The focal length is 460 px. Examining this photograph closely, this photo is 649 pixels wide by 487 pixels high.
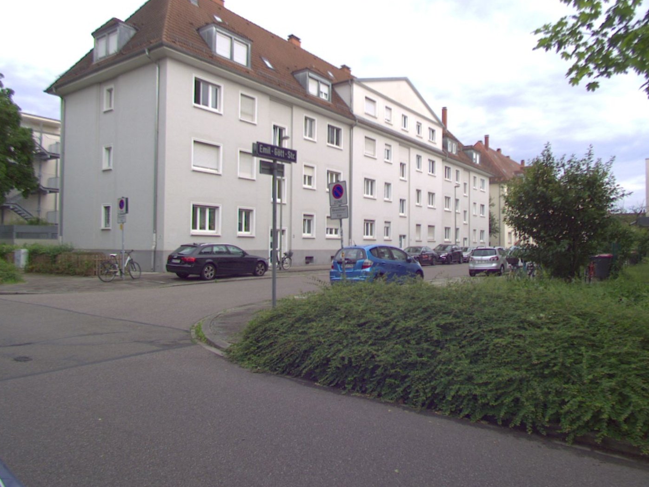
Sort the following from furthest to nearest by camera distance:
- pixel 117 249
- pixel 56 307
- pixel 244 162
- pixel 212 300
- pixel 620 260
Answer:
pixel 244 162
pixel 117 249
pixel 620 260
pixel 212 300
pixel 56 307

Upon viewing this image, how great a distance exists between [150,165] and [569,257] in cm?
1855

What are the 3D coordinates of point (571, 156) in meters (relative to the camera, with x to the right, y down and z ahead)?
(6.85, -2.33, 12.39)

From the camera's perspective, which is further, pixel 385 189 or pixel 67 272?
pixel 385 189

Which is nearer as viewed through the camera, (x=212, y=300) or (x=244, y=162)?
(x=212, y=300)

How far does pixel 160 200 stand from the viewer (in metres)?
22.0

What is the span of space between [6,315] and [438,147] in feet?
134

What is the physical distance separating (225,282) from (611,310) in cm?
1567

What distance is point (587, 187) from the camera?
12.0m

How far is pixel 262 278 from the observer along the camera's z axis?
21309mm

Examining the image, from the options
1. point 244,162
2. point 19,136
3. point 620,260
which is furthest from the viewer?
point 19,136

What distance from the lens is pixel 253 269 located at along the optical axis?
2055 centimetres

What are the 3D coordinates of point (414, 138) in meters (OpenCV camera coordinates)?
(8.18, -9.24, 41.09)

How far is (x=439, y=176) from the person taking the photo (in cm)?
4519

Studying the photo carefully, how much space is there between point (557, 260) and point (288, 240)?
18223 mm

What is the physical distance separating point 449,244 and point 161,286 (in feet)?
116

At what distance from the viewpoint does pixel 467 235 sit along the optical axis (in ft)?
171

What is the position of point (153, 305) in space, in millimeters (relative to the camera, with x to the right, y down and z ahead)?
(-4219, 1494, 11869)

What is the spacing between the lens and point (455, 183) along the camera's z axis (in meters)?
48.9

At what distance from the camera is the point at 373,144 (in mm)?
35944

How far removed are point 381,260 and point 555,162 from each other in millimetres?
5667

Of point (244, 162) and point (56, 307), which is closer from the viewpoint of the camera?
point (56, 307)

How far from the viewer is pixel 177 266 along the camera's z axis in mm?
18510
